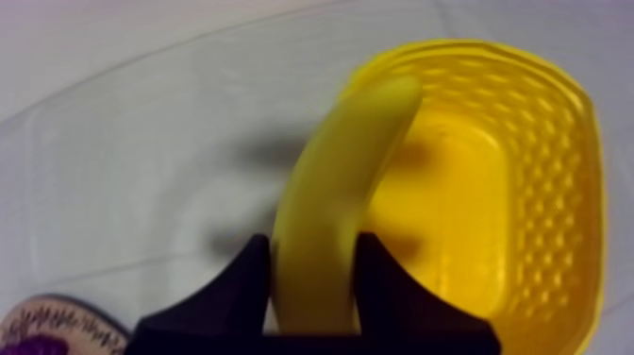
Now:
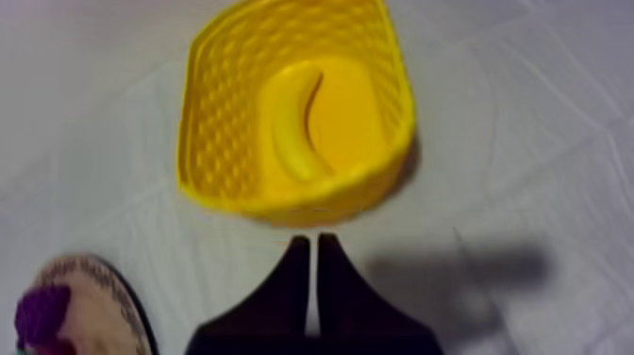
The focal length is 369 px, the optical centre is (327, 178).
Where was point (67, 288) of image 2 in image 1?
[65, 344]
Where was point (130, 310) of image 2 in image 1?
out of view
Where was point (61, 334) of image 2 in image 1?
out of view
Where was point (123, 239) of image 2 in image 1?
[148, 301]
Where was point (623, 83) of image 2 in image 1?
out of view
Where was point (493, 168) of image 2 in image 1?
hidden
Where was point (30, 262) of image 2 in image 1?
out of view
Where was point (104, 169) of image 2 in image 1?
[106, 180]
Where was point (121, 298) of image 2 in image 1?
out of view
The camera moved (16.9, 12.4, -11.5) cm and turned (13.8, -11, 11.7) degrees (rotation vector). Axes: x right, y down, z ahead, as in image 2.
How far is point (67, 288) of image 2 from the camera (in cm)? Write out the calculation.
In image 1: (65, 344)
Lens distortion: too large to triangulate
Estimated depth ≈ 36.5 cm
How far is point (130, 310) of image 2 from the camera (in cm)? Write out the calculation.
In image 1: out of view, so can't triangulate
Estimated depth ≈ 32.8 cm
